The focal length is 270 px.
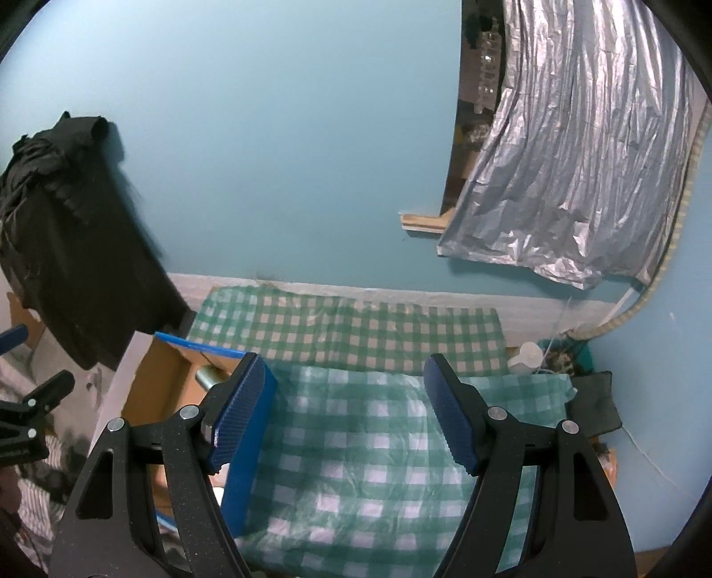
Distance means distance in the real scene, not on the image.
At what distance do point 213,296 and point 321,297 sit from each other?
1.486ft

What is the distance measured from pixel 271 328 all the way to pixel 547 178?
979 mm

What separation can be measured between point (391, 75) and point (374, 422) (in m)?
0.667

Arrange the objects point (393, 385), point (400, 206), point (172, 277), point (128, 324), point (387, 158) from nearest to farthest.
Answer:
point (393, 385), point (387, 158), point (400, 206), point (128, 324), point (172, 277)

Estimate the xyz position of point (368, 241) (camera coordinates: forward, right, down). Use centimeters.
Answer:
(80.4, 7.1, -13.7)

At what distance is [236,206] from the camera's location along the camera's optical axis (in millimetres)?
761

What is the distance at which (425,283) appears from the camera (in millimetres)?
908

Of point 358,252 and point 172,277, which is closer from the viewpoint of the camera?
point 358,252

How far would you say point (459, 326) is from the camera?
90.2 cm

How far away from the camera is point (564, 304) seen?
0.875 meters

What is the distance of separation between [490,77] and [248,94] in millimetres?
561

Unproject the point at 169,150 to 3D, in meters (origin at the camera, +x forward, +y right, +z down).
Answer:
(0.616, -0.520, -0.406)

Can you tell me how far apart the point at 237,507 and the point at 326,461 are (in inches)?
6.49

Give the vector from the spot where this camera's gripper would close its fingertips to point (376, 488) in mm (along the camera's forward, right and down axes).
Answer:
(213, 48, 277)

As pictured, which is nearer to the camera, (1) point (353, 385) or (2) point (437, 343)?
(1) point (353, 385)

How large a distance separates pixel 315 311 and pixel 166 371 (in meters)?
0.590

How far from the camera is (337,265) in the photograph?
90.5cm

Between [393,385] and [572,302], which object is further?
[572,302]

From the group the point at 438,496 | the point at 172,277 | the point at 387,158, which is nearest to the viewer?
the point at 438,496

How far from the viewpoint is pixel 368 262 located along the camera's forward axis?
2.863 ft

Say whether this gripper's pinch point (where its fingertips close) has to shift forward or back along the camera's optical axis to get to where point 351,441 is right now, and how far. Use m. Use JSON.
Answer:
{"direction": "forward", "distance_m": 0.269}

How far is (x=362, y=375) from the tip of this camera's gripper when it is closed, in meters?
0.366

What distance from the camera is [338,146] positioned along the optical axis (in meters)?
0.588

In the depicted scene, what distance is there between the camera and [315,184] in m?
0.681

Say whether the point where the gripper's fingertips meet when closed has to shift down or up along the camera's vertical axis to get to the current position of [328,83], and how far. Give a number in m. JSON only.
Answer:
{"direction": "up", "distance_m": 0.474}

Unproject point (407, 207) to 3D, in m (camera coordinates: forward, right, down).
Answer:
(0.696, 0.167, -0.212)

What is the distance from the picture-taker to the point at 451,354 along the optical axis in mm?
848
